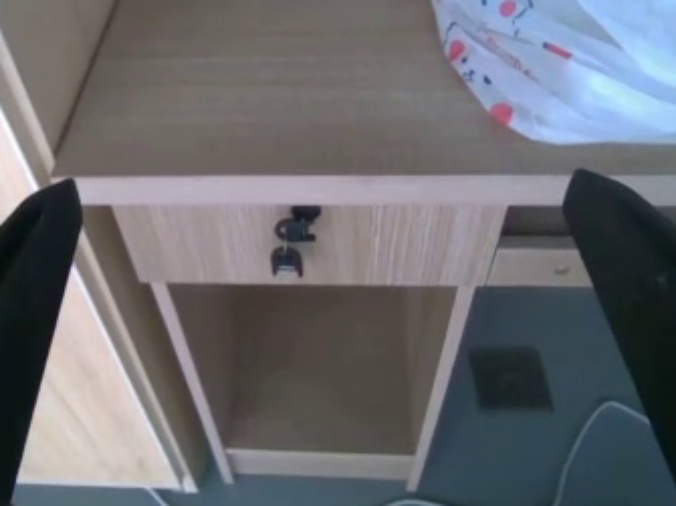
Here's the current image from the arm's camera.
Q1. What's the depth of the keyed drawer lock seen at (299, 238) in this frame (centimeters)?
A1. about 48.1 centimeters

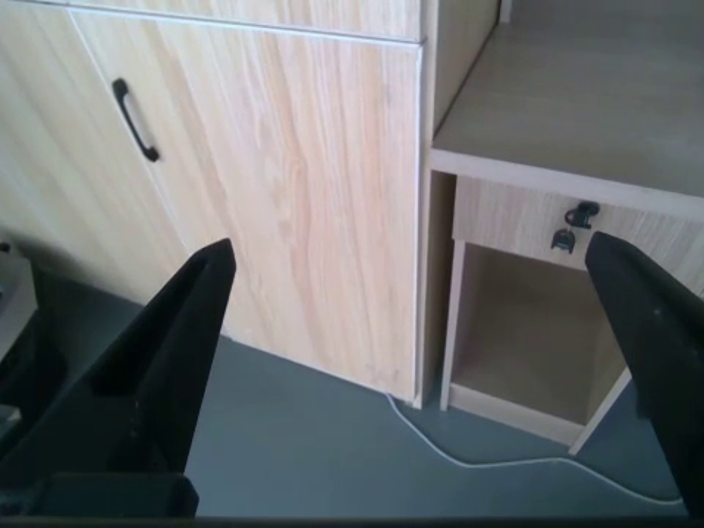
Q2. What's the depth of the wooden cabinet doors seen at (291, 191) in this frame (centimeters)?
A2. about 64.6 centimeters

